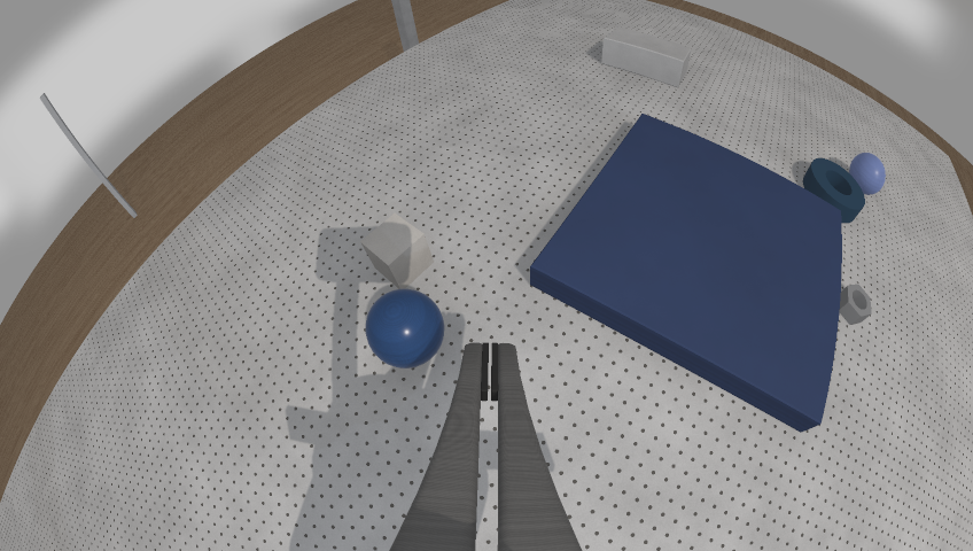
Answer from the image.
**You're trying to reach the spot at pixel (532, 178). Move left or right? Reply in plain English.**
Horizontally, the spot at pixel (532, 178) is offset from the gripper to the right.

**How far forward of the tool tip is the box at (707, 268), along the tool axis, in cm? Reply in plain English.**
The fingertips would draw level with the box at (707, 268) after a forward move of 6.8 cm.

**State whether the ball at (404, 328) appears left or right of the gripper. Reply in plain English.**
In the photo, the ball at (404, 328) is found to the left of the gripper.

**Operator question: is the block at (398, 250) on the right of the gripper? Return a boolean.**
false

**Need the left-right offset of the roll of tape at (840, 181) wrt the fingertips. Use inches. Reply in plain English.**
The left/right displacement of the roll of tape at (840, 181) relative to the tool tip is 13.0 in right.

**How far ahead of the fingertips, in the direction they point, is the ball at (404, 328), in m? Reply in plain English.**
In the gripper's forward direction, the gap from the tips to the ball at (404, 328) measures 0.030 m.

